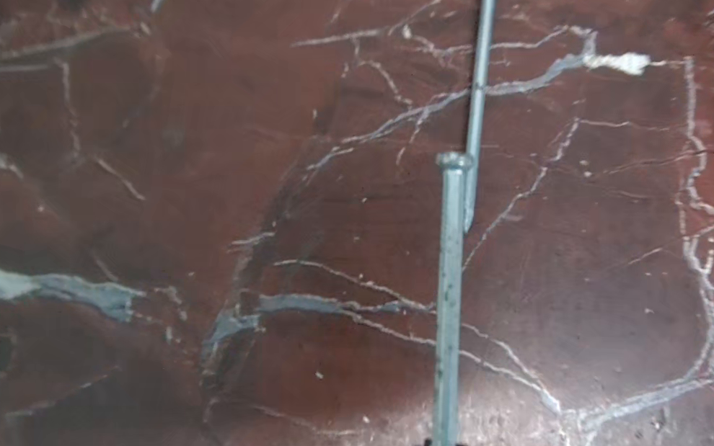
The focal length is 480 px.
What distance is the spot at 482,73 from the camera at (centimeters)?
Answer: 13.3
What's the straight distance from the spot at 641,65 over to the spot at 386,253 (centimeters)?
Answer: 9.4
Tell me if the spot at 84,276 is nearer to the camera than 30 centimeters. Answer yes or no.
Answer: yes
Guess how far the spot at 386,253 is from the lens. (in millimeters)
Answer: 142
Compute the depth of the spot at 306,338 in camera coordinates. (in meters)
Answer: 0.145
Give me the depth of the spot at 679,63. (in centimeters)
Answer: 13.3
